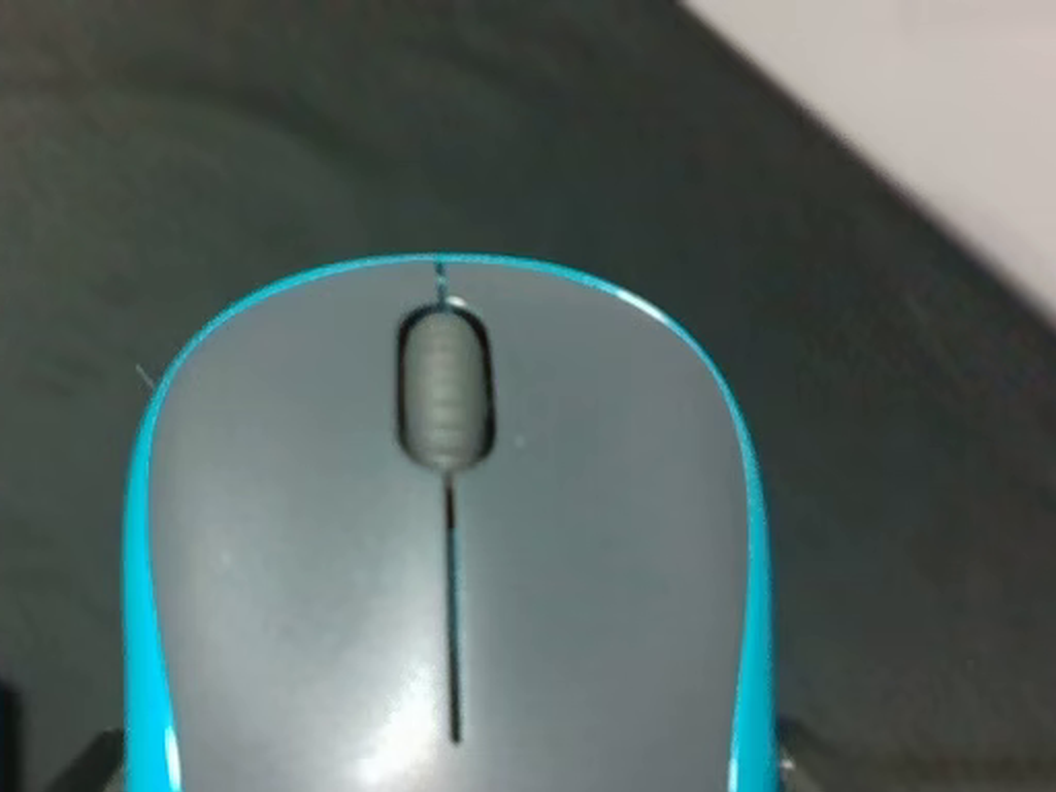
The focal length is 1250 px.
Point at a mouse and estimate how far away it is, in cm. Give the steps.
Location: (448, 576)
Endpoints: (124, 621), (770, 621)
Span in the image = 770 - 124 = 646 px
Physical span ≈ 5.5 cm
Distance = focal length * physical span / span in the image = 1250 * 5.5 / 646 = 10.6 cm
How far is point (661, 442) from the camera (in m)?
0.112
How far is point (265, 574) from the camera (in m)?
0.103
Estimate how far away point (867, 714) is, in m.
0.265
